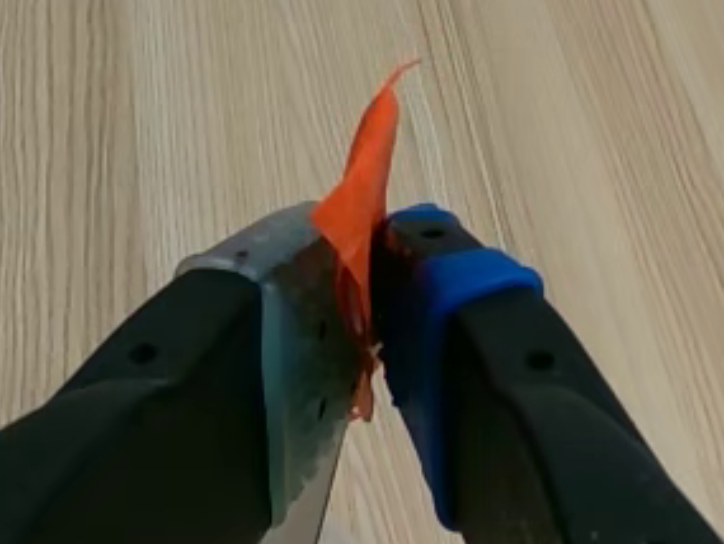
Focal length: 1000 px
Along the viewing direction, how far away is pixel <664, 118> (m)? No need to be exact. 0.57 m.
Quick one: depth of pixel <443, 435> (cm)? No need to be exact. 11 cm.
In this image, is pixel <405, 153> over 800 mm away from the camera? No.
